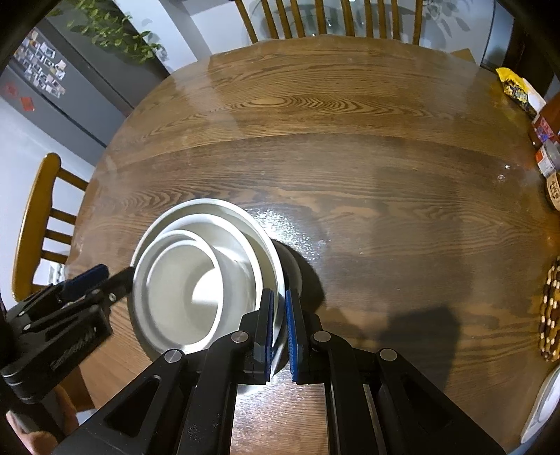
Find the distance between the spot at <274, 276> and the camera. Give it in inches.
Around 4.9 inches
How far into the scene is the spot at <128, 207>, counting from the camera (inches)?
Around 10.9 inches
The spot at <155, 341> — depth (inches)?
Around 5.1 inches
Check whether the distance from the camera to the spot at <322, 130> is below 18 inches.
Yes
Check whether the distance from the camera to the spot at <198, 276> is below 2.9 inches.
No
